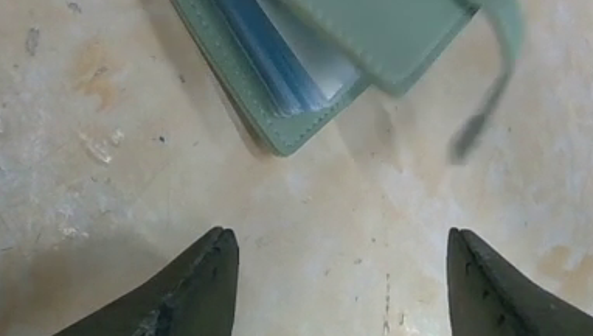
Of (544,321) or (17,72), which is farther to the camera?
(17,72)

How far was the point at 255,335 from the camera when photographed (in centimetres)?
17.9

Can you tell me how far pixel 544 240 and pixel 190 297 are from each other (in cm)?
21.6

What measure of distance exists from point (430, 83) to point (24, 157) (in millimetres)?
144

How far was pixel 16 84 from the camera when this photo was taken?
146 millimetres

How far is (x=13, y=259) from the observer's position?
5.59 inches

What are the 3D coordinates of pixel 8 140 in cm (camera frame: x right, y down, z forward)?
(-6.0, -0.6, 14.3)

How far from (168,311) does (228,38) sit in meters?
0.093

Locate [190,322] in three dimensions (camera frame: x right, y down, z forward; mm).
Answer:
(-15, 23, 100)

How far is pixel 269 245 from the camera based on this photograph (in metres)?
0.185

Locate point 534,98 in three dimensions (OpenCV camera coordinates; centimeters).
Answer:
(10.4, -3.0, 28.6)

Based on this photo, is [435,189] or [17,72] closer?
[17,72]

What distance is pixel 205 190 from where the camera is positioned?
174 mm

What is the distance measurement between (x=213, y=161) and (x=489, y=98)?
134 mm

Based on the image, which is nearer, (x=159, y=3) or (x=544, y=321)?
(x=544, y=321)

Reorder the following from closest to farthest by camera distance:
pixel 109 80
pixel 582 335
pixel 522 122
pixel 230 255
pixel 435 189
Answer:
pixel 582 335 < pixel 230 255 < pixel 109 80 < pixel 435 189 < pixel 522 122

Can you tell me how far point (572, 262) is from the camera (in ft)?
0.969

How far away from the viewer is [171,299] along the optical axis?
0.333ft

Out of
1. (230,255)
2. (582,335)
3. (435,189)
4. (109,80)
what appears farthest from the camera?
(435,189)

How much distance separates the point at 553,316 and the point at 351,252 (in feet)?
0.373

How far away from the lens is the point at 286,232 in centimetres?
18.9

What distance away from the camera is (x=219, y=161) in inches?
6.98

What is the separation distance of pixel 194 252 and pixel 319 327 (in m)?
0.076
